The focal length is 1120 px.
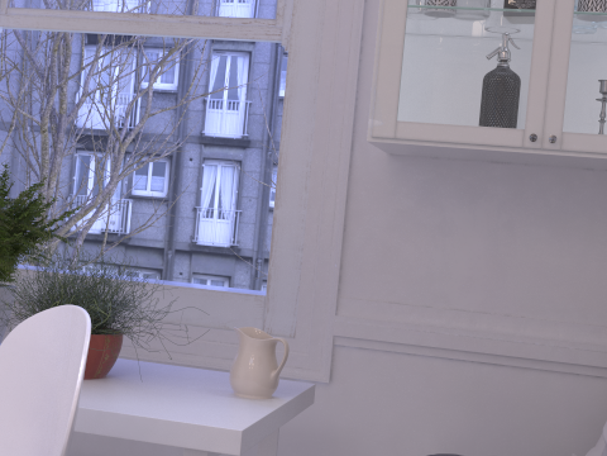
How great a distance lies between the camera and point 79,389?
1741mm

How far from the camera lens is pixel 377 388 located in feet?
10.2

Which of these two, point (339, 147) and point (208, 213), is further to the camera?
point (208, 213)

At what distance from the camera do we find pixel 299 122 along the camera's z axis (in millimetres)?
3205

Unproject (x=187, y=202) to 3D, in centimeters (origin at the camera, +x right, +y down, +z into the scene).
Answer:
(-70, -16, 672)

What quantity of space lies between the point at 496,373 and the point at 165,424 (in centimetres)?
118

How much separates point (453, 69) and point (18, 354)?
49.2 inches

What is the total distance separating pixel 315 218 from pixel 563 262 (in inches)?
26.7

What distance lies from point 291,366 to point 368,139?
0.76m

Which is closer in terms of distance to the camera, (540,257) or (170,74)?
(540,257)

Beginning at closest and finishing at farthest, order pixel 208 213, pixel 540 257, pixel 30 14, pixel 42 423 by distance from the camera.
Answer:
1. pixel 42 423
2. pixel 540 257
3. pixel 30 14
4. pixel 208 213

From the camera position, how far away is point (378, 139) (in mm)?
2732

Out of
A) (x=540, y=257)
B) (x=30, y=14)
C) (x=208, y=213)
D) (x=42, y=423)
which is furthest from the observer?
(x=208, y=213)

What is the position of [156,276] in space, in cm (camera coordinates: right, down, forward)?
(-89, 29, 675)

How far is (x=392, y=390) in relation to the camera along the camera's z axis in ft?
10.2

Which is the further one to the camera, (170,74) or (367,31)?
(170,74)

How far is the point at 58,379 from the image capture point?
1.96 meters

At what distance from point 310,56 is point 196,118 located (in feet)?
11.7

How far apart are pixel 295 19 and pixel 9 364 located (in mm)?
1523

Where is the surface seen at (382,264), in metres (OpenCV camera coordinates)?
(0.22, 0.10, 3.12)

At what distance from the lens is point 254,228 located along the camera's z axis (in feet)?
21.8

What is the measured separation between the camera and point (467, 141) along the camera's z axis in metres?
2.68

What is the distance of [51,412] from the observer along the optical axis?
6.45 ft
